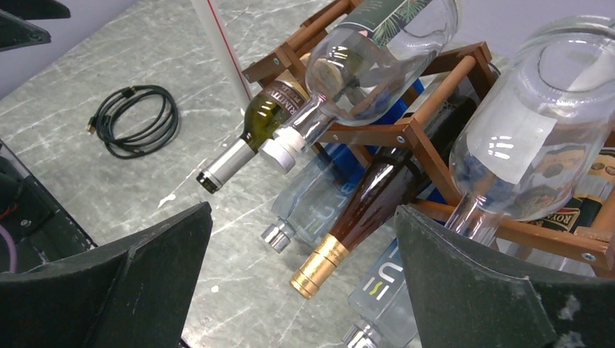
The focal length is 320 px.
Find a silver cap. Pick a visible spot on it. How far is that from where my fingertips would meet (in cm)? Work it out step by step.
Where the fingertips would meet: at (301, 212), depth ≈ 14.9 cm
Silver cap: at (274, 235), depth ≈ 38.7 cm
Ahead = object depth − fingertip depth = 38.7 − 14.9 = 23.8 cm
Right of the fingertips ≈ -4.2 cm
Down from the fingertips ≈ 5.9 cm
Straight-line distance = √(ahead² + right² + down²) = √(23.8² + (-4.2)² + 5.9²) = 24.9 cm
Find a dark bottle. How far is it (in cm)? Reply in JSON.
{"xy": [394, 180], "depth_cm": 32.3}
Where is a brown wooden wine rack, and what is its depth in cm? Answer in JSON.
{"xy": [588, 246], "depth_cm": 20.9}
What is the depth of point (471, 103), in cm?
33.9
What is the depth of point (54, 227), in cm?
52.0
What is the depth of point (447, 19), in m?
0.29
